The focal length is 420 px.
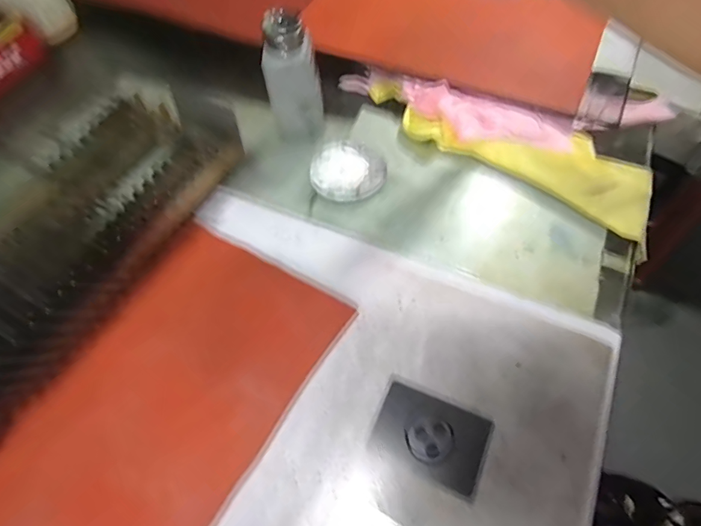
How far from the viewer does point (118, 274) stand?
414 mm

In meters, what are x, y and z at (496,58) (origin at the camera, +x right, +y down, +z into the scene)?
(0.168, -0.237, 0.484)

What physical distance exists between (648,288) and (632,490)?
3.161 ft

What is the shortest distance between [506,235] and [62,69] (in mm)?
745

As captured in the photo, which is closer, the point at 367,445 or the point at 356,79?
the point at 367,445

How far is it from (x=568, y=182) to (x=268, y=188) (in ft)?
1.057

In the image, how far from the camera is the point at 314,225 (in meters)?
0.435

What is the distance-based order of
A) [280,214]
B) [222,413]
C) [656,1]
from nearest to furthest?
[656,1] → [222,413] → [280,214]

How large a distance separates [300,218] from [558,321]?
0.268 meters

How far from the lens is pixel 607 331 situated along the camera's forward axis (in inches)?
14.09

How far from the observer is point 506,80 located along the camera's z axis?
1.612 feet

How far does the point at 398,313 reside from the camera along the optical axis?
0.380 metres

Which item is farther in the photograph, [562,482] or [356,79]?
[356,79]

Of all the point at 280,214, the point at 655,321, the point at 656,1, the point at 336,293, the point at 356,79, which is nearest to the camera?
the point at 656,1

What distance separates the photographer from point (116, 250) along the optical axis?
438 mm

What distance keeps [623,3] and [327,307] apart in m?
0.307

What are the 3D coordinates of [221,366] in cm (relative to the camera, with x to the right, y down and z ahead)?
(-11.4, 9.1, 37.0)

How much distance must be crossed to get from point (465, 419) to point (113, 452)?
284mm

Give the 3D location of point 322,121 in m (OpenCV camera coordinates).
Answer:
(-0.033, -0.166, 0.495)

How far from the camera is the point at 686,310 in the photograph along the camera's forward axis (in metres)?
1.163

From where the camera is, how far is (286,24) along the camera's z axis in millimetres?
416

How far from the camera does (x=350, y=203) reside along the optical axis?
1.485 feet

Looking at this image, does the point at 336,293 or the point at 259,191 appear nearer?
the point at 336,293
